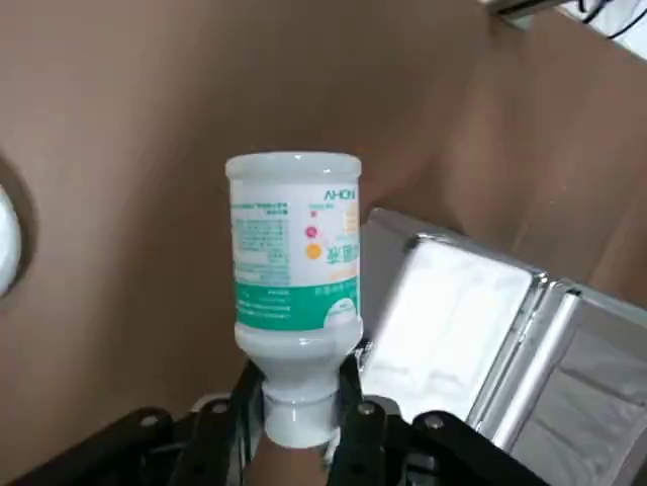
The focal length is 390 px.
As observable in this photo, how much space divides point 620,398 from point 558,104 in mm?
330

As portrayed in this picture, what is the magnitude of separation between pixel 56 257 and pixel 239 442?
0.34m

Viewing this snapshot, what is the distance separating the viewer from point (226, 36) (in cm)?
34.6

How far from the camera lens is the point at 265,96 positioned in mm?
369

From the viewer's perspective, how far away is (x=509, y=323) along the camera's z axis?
1.301ft

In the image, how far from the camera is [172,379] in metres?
0.43

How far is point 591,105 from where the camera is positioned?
0.48 m

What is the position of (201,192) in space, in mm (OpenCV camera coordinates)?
(-119, -54, 379)

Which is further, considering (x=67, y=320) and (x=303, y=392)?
(x=67, y=320)

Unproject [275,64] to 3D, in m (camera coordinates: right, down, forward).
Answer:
(-0.046, -0.172, 0.364)

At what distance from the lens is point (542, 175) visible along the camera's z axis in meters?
0.49

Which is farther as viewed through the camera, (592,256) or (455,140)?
(592,256)

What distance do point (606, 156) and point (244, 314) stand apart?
569mm

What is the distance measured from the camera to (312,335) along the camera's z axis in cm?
12.3

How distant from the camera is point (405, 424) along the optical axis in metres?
0.11

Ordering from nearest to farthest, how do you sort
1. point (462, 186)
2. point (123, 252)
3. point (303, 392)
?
point (303, 392)
point (123, 252)
point (462, 186)

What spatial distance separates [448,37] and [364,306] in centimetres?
28.9

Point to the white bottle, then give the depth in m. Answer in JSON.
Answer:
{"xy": [294, 263], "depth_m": 0.121}
